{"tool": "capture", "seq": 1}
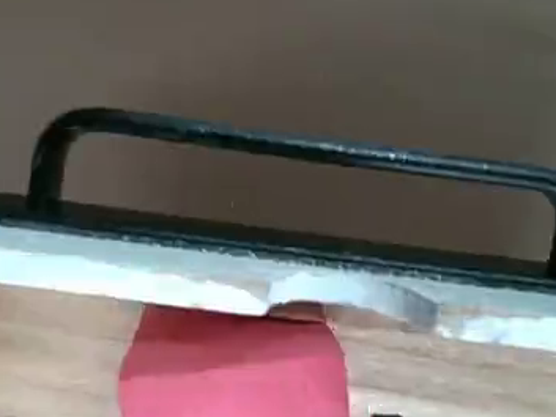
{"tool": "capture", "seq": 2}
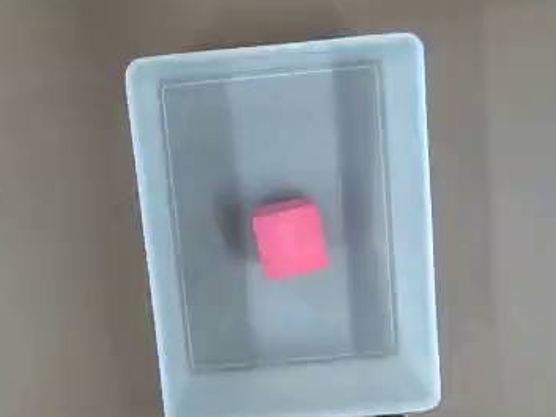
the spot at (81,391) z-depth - 62 centimetres.
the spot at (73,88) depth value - 58 centimetres.
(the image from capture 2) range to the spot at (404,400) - 54 centimetres.
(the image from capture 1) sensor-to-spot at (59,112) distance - 29 centimetres.
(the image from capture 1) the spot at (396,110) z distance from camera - 31 centimetres.
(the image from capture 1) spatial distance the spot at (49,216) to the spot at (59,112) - 14 centimetres.
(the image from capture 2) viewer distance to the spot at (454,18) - 59 centimetres.
